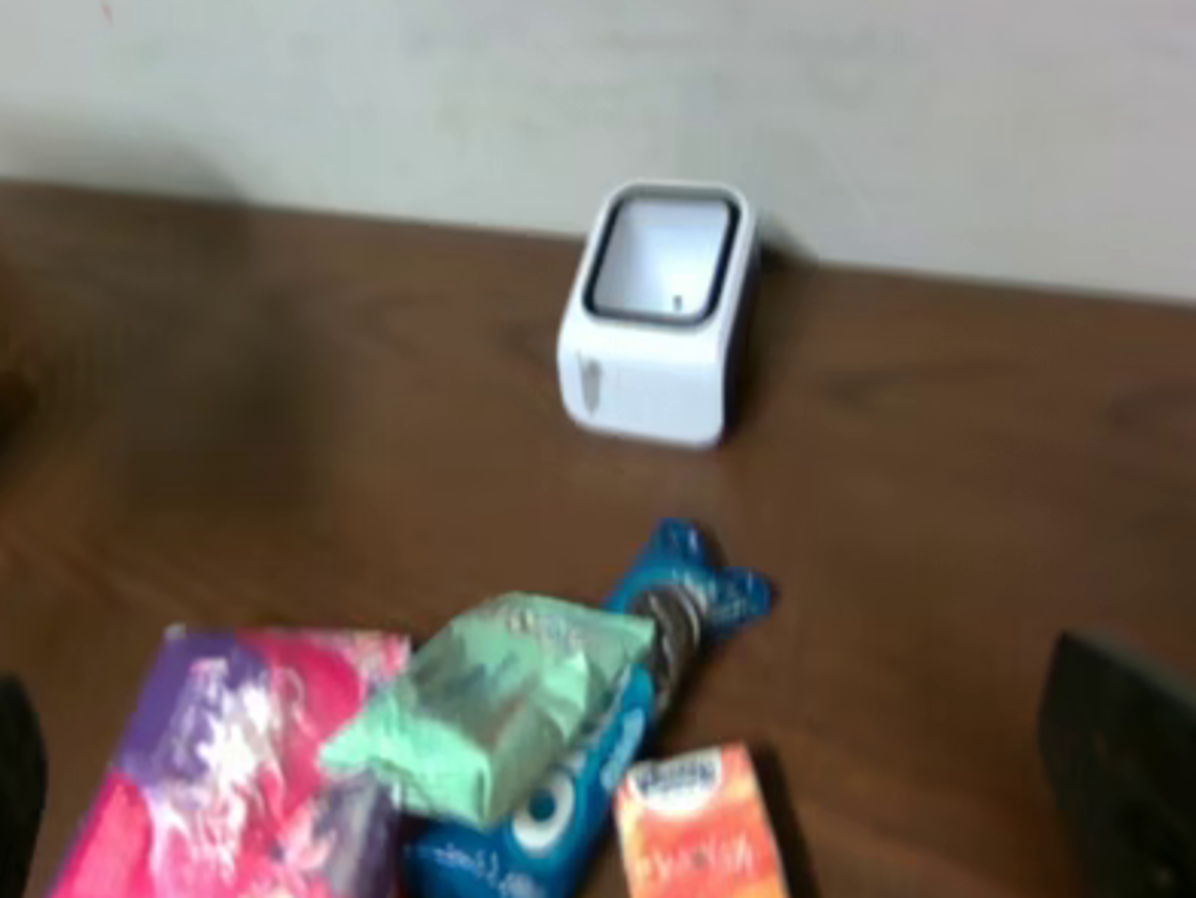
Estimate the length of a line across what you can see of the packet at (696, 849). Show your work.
Physical size ≈ 5.1 cm
Edges: (624, 864), (770, 835)
Size in the image = √((770 - 624)² + (864 - 835)²) = 149 px
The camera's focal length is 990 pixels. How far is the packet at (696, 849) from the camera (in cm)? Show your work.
Distance from the camera = focal length · physical size / size in the image = 990 · 5.1 / 149 = 33.9 cm
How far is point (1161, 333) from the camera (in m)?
0.502
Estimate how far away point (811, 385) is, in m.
0.528
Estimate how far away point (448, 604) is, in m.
0.474
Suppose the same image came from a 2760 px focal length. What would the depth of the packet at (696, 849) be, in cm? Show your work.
Distance from the camera = focal length · physical size / size in the image = 2760 · 5.1 / 149 = 94.5 cm
